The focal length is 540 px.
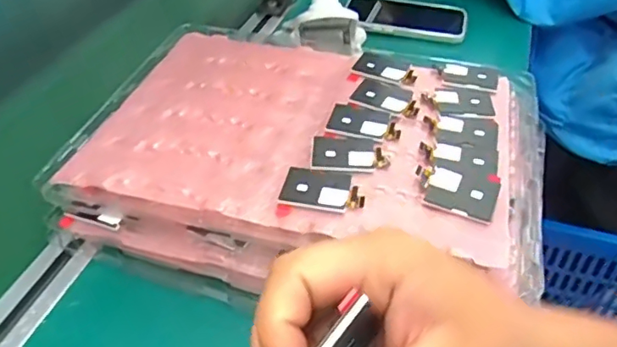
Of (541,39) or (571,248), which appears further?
(571,248)

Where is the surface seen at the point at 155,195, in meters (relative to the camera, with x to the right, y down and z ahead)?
(-0.107, 0.015, 0.380)

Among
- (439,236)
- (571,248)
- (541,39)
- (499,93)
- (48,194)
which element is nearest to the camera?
(439,236)

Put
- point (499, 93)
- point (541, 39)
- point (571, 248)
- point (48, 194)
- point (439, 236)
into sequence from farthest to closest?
point (571, 248)
point (541, 39)
point (499, 93)
point (48, 194)
point (439, 236)

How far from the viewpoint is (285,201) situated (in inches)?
14.63

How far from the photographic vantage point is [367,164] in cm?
39.7

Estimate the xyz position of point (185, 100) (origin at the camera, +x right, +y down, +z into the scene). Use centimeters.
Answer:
(-10.6, -6.3, 46.6)

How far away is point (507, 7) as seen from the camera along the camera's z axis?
68.3cm

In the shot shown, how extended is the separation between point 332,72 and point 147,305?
0.834ft

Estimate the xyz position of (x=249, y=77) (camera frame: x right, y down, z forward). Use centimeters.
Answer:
(-5.3, -8.7, 49.2)

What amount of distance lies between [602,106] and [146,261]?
724 mm

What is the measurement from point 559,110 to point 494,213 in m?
0.557

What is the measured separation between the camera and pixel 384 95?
46.0 centimetres

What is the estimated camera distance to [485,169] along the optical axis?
1.283 ft

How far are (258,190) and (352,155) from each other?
2.95 inches

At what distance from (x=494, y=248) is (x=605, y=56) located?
1.968ft

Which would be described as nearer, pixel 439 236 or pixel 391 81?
pixel 439 236

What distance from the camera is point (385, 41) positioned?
25.28 inches

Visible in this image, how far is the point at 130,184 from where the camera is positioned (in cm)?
38.7

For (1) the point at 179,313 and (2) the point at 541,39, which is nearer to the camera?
(1) the point at 179,313

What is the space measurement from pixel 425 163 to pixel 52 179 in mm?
273

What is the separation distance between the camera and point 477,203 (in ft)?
1.199

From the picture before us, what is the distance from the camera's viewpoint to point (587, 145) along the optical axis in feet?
2.825
